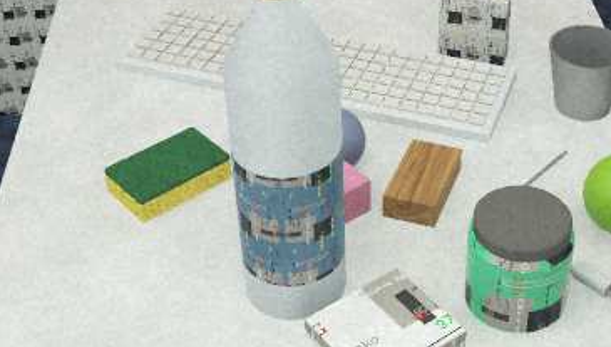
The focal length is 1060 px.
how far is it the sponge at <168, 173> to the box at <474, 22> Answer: 385 mm.
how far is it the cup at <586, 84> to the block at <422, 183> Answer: 218 mm.
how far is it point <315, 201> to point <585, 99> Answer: 389 mm.
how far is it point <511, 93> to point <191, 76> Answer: 354 mm.
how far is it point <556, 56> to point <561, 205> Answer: 262 mm.
